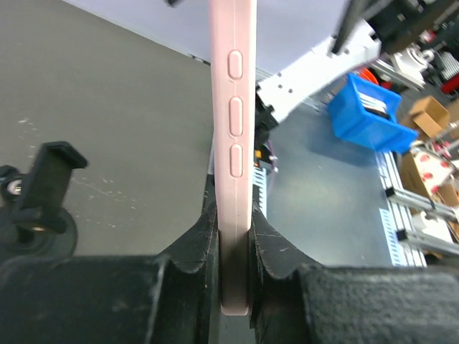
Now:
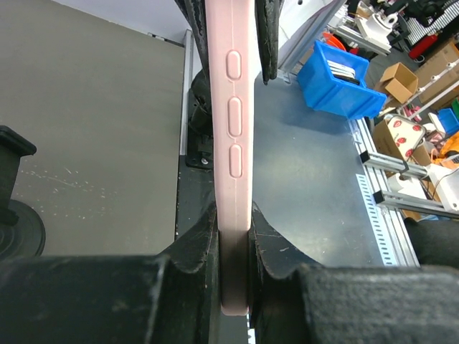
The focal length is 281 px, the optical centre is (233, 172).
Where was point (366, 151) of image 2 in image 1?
[391, 187]
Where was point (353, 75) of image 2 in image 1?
[384, 109]
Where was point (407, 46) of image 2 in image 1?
[440, 81]
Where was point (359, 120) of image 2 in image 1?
[386, 153]
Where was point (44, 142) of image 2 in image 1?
[88, 151]
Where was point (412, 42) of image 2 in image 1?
[446, 77]
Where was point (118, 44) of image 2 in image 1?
[161, 63]
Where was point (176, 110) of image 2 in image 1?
[208, 130]
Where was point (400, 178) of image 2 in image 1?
[425, 217]
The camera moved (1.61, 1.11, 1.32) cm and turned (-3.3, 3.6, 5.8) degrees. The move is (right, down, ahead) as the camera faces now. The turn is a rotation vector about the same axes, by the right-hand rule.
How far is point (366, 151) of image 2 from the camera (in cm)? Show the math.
In image 1: (391, 187)
Lens distortion: small
With the camera's turn undone = (391, 187) rotated by (3.3, -3.6, -5.8) degrees = (368, 156)
Shift in y = 156 - 151 = 5 px, too small to triangulate
Depth ≈ 76.8 cm
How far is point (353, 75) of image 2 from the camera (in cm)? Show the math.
In image 1: (384, 109)
Lens distortion: small
With the camera's turn undone = (384, 109) rotated by (3.3, -3.6, -5.8) degrees = (356, 80)
Shift in y = 80 - 75 = 5 px, too small to triangulate
Depth ≈ 84.0 cm
